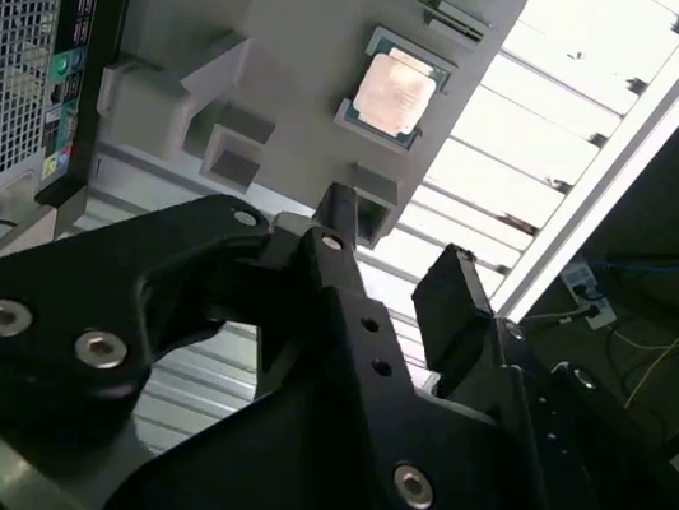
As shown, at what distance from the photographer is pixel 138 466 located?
0.208 feet

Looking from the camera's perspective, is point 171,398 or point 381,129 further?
point 171,398

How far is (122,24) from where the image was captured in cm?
32.1

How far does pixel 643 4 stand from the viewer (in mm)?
298

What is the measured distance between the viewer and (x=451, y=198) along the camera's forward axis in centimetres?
37.2

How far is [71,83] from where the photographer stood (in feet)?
1.05

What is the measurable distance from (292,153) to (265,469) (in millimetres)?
310

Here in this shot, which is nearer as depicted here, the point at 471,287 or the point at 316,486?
the point at 316,486

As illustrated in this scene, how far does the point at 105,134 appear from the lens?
0.37 m

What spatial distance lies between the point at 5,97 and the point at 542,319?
1383 millimetres

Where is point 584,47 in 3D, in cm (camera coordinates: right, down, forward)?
(15.5, -13.2, 31.3)

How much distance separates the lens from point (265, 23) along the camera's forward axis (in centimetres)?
31.5

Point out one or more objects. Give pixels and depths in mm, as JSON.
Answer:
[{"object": "cpu", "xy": [395, 92], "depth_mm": 315}]

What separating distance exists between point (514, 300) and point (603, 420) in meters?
0.33

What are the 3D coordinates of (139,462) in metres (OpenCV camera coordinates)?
(-0.025, 0.026, 0.064)

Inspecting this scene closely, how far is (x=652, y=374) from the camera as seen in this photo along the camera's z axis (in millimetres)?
1465

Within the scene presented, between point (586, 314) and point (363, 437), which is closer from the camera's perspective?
point (363, 437)

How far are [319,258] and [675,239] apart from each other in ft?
4.63
